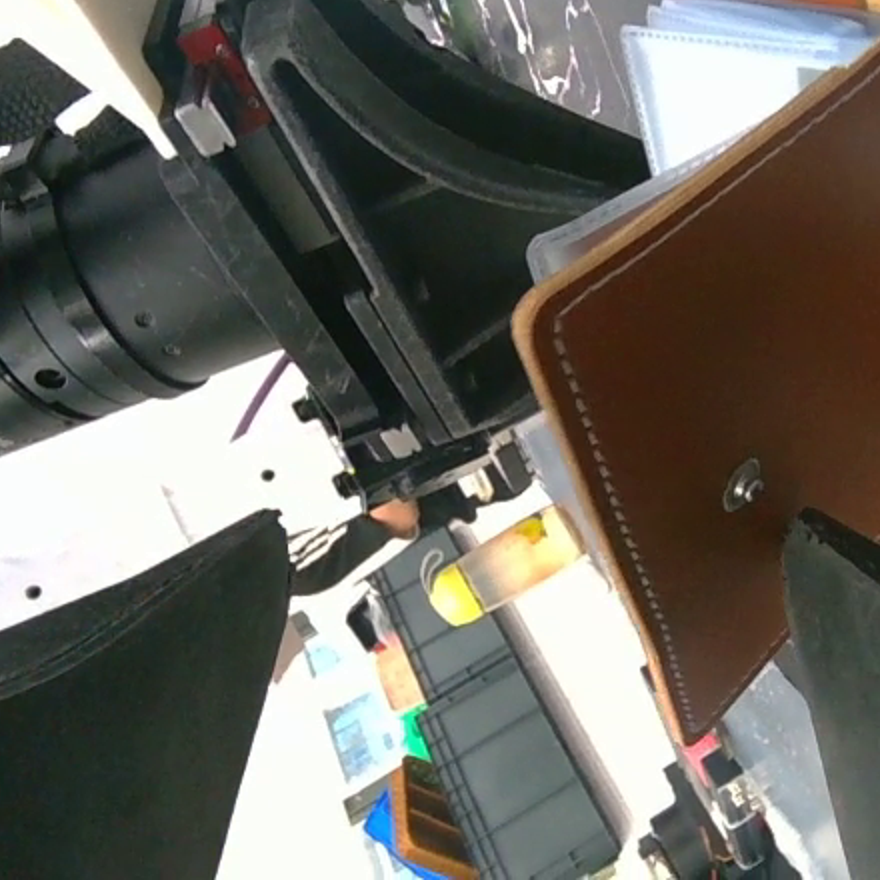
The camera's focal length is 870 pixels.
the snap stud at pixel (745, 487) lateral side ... right
